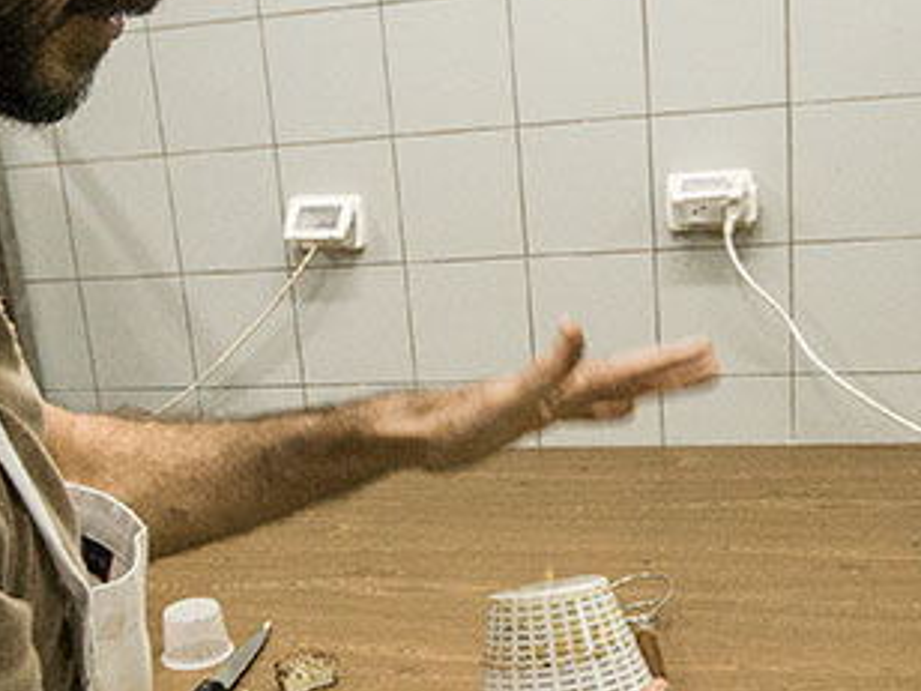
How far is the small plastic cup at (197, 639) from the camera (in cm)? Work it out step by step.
Edges: (197, 596), (197, 673)
True span ≈ 7.7 cm
Span in pixels = 673 − 596 = 77 px
Focal length ≈ 950 px
Distance from the camera = focal length × true span ÷ span in pixels = 950 × 7.7 ÷ 77 = 95.0 cm
